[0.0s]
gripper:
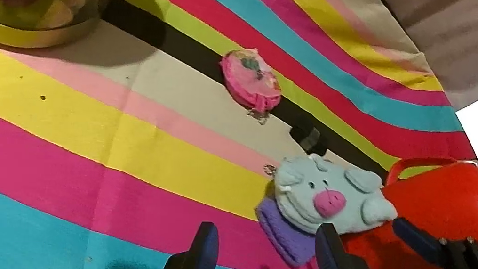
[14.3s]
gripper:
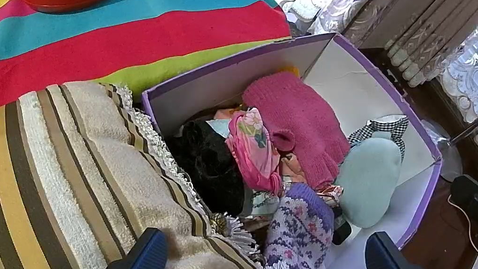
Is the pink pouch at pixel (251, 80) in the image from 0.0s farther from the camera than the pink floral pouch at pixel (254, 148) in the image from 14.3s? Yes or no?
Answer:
Yes.
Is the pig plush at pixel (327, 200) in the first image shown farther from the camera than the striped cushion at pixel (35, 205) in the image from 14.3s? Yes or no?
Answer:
Yes.
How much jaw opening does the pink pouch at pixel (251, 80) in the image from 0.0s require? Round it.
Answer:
8 centimeters.
